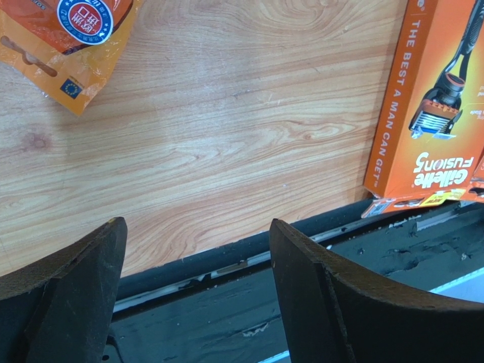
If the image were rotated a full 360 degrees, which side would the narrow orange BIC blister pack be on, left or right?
left
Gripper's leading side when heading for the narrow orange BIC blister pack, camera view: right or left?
left
